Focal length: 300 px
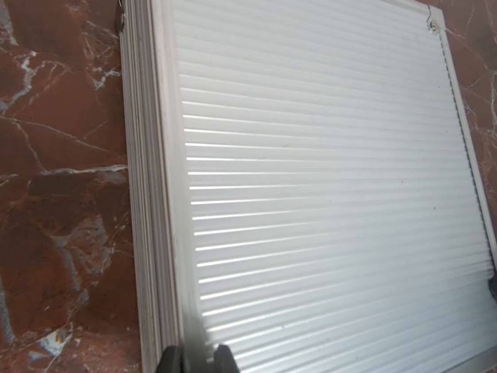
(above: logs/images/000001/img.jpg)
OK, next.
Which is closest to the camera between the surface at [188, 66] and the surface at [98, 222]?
surface at [188, 66]

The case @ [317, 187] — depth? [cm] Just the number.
13.7

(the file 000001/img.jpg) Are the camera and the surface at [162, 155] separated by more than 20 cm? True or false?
False.

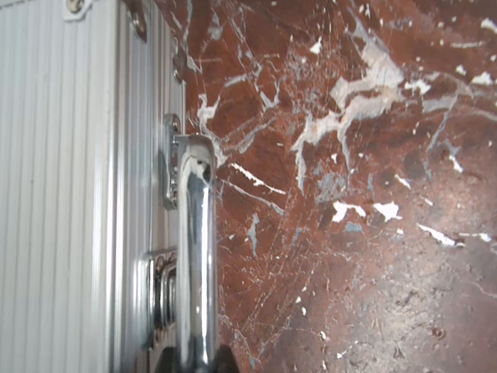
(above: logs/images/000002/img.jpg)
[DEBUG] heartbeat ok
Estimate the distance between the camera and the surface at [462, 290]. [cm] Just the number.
17.3

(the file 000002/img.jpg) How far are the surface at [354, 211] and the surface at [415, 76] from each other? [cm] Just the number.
7.7

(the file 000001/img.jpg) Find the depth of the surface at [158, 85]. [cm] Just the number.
10.3

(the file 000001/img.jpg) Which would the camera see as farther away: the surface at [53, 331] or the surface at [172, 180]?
surface at [53, 331]

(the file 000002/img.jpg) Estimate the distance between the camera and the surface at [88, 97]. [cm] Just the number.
8.3

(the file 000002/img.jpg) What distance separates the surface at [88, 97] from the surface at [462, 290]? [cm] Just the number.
19.4

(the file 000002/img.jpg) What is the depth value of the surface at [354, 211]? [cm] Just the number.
17.5

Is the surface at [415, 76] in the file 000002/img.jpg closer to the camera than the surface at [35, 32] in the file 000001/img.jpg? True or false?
False.

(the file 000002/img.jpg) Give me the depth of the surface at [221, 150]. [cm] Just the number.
17.6

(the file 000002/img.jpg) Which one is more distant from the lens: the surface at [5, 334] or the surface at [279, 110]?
surface at [279, 110]

